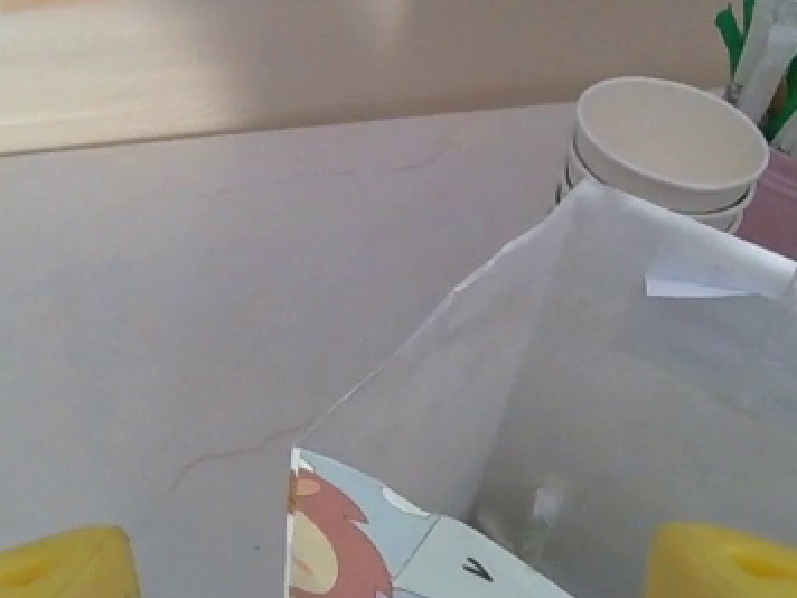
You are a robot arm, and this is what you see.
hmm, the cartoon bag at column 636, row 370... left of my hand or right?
Right!
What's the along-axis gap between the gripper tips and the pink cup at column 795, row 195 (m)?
Estimated 0.362 metres.
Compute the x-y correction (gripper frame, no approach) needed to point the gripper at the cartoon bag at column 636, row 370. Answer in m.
You'd move 0.072 metres right and 0.072 metres down.
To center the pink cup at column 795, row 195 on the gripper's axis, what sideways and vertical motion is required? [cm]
Move the gripper 21.8 centimetres right and 10.8 centimetres down.
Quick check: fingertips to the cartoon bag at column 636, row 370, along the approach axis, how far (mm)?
Approximately 144 millimetres.
